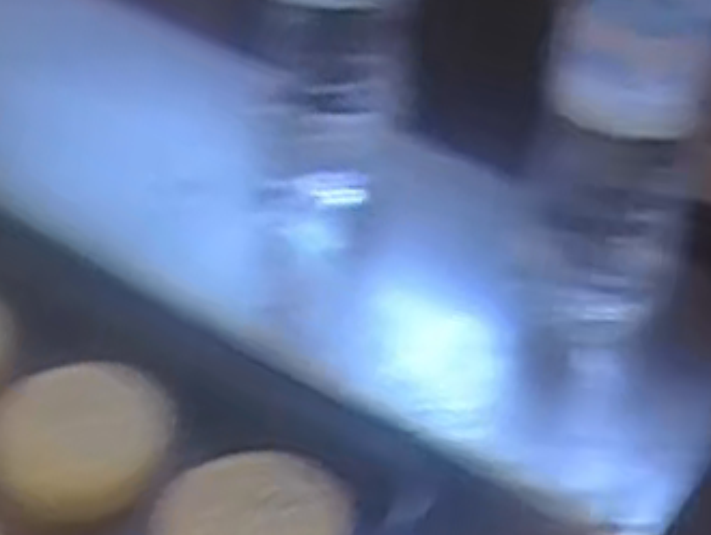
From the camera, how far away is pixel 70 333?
657mm

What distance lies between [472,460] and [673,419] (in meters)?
0.099

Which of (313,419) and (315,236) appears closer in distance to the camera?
(313,419)

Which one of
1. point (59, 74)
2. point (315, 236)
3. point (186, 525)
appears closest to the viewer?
point (186, 525)

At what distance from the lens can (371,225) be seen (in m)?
0.713

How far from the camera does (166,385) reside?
2.064 ft

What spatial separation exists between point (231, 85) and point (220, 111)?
0.051 feet

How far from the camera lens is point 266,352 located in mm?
622

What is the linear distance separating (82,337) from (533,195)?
9.46 inches

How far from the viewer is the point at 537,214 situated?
0.722m

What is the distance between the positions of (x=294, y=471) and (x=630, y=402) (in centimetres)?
15.6

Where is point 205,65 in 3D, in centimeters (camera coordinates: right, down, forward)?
(-7.9, -10.6, 74.2)

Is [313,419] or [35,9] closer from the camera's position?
[313,419]

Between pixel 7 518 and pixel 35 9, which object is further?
pixel 35 9

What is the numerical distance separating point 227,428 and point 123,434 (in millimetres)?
44

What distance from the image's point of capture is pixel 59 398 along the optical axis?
617mm

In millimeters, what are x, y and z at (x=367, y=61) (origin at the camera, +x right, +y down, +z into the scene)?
(6, -98, 672)

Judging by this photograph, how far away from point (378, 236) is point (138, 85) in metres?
0.161

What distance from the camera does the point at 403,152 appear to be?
71.8cm

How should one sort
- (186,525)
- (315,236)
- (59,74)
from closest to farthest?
(186,525)
(315,236)
(59,74)

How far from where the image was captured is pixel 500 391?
24.81 inches

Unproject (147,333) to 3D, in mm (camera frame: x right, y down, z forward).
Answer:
(-93, 29, 636)

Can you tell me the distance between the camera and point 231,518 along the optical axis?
22.68 inches
